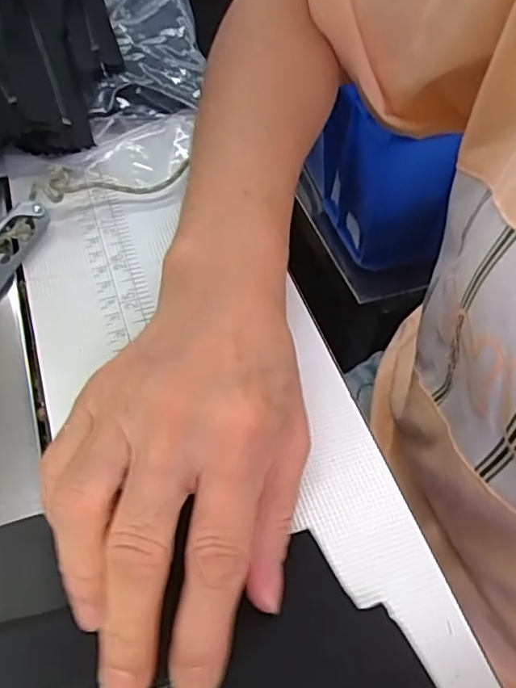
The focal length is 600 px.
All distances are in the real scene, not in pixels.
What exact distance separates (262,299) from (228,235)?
0.033 meters

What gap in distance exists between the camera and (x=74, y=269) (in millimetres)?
283

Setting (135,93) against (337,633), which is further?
(135,93)

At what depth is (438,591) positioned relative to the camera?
0.670ft

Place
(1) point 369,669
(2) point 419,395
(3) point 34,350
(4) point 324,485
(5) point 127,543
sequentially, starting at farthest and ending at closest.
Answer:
1. (2) point 419,395
2. (3) point 34,350
3. (4) point 324,485
4. (1) point 369,669
5. (5) point 127,543

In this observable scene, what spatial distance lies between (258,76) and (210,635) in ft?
0.766

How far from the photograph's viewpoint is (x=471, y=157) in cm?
29.0

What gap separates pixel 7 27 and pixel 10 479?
0.275 m

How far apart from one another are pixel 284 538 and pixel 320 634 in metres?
0.031

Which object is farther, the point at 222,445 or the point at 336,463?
the point at 336,463

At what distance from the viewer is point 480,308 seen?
237 millimetres

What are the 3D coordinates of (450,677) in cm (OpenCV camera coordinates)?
(5.9, 10.3, 18.9)

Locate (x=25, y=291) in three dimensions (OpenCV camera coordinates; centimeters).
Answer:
(-10.7, -2.4, 27.4)

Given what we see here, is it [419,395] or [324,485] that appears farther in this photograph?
[419,395]

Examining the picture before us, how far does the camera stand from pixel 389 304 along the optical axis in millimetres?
629

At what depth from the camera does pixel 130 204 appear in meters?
0.310

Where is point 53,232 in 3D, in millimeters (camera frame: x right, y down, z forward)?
(-101, -55, 295)

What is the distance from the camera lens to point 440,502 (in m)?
0.326

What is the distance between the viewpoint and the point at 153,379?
7.37 inches

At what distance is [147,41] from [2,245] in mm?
163

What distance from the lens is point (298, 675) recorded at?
18.7 cm

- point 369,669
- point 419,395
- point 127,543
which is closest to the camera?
point 127,543

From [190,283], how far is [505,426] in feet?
0.444
